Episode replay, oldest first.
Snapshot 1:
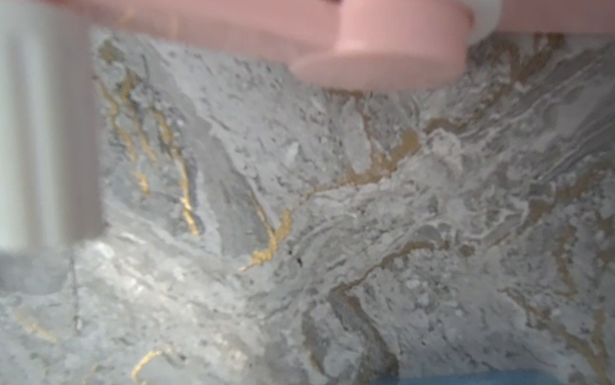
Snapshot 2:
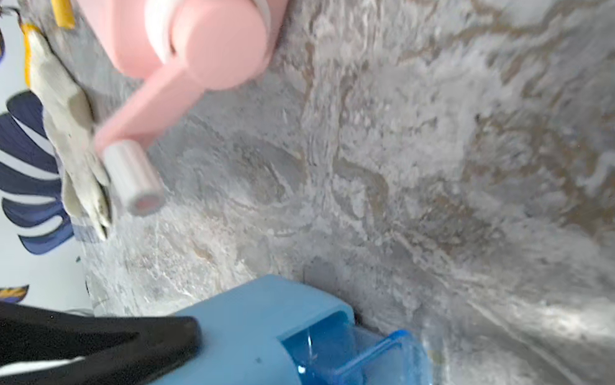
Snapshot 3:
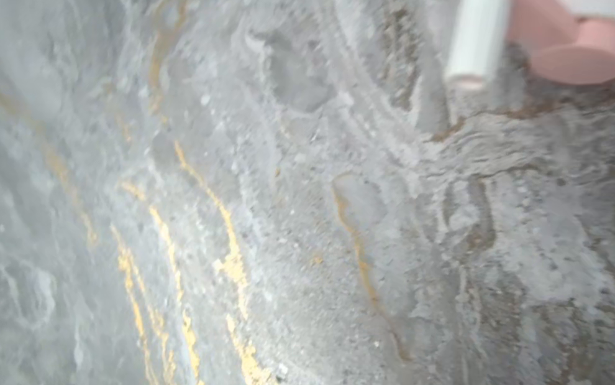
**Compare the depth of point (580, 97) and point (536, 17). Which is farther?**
Point (580, 97) is the more distant one.

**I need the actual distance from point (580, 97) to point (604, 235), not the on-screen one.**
About 4.7 cm, straight-line.

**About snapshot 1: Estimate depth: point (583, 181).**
It's roughly 8.7 cm from the lens.

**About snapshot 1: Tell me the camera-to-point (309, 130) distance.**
Point (309, 130) sits about 9.4 cm away.

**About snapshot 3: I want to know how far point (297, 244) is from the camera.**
Close to 15.6 cm.

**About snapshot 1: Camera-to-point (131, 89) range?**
9.8 cm or so.

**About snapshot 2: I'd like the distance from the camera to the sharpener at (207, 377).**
10.8 cm or so.

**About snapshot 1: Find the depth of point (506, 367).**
Roughly 9.0 cm from the viewpoint.

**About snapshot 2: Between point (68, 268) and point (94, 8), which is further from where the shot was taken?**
I'd go with point (68, 268).

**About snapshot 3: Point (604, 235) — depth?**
Estimated at 13.7 cm.

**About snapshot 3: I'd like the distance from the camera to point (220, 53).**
Point (220, 53) sits about 16.8 cm away.

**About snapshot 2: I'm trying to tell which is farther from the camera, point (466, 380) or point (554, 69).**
Point (466, 380), by depth.

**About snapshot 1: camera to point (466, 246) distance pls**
Close to 9.1 cm.

